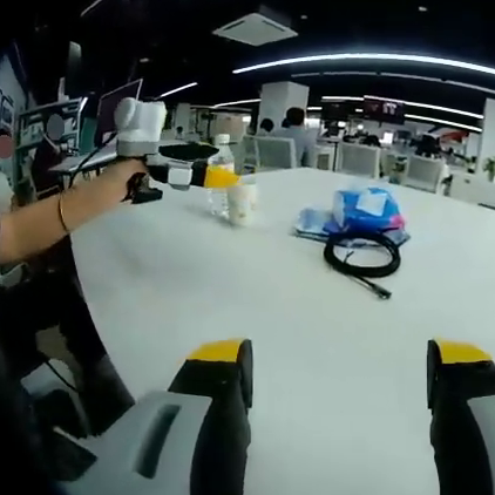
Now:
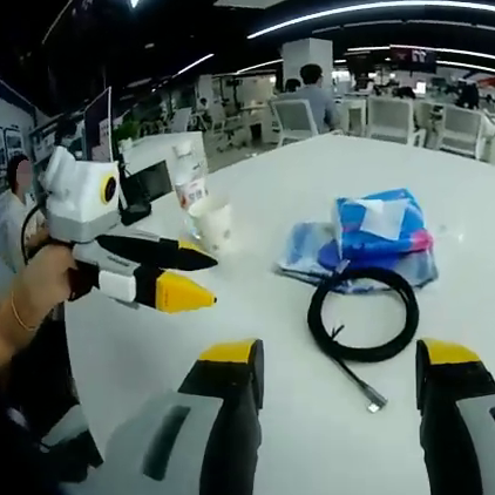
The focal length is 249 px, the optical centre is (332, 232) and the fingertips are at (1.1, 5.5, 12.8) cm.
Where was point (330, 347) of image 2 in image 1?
[341, 268]
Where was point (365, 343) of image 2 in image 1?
[367, 264]
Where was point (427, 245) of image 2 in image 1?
[401, 225]
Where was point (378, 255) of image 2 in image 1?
[367, 225]
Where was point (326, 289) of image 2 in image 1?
[334, 241]
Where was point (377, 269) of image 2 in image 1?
[368, 232]
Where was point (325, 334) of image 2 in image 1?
[337, 260]
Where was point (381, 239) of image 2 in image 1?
[370, 215]
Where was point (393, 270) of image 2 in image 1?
[380, 233]
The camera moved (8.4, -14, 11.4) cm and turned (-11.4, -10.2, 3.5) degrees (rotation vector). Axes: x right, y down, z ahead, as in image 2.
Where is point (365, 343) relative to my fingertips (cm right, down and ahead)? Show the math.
Same point in image 1: (367, 264)
Lens distortion: small
With the camera's turn undone = (367, 264) rotated by (11.4, 10.2, -3.5) degrees = (414, 211)
Shift in y = 211 - 343 = -132 px
Pixels from centre = 211 - 232 = -21 px
Depth = (focal length * move down - pixels from centre * move ahead) / shift = (249 * (-14) - (-21) * 11.4) / (-132) = (-3486 - (-239.4)) / (-132) = -3246.6 / (-132) = 24.6 cm
Right of the camera ~ 3.5 cm
Down from the camera ~ 11.9 cm
From the fingertips = (right, down, depth) - fingertips = (3.5, 11.9, 24.6) - (1.1, 5.5, 12.8) = (2.4, 6.4, 11.8) cm
Would the fingertips close on that exact spot? no
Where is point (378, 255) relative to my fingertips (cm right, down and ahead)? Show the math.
Same point in image 1: (367, 225)
Lens distortion: small
With the camera's turn undone = (367, 225) rotated by (11.4, 10.2, -3.5) degrees = (414, 169)
Shift in y = 169 - 255 = -86 px
Pixels from centre = 169 - 232 = -63 px
Depth = (focal length * move down - pixels from centre * move ahead) / shift = (249 * (-14) - (-63) * 11.4) / (-86) = (-3486 - (-718.2)) / (-86) = -2767.8 / (-86) = 32.2 cm
Right of the camera = (x - centre x) * depth / focal length = (378 - 332) * 32.2 / 249 = 5.9 cm
Down from the camera = (y - centre y) * depth / focal length = (255 - 232) * 32.2 / 249 = 3.0 cm
From the fingertips = (right, down, depth) - fingertips = (5.9, 3.0, 32.2) - (1.1, 5.5, 12.8) = (4.8, -2.5, 19.4) cm
Would the fingertips close on that exact spot? no
